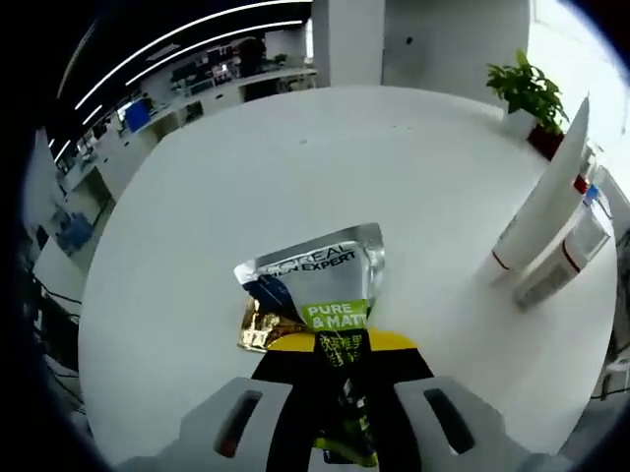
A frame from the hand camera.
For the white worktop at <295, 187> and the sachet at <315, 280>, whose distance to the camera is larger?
That would be the white worktop.
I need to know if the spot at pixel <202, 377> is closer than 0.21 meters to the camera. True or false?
True
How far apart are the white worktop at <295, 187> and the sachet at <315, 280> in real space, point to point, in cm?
~16.1 centimeters
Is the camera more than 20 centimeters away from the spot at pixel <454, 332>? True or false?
False
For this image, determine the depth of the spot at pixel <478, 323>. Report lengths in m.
0.139 meters.
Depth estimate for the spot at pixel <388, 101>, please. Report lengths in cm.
I'd say 54.7 centimeters.
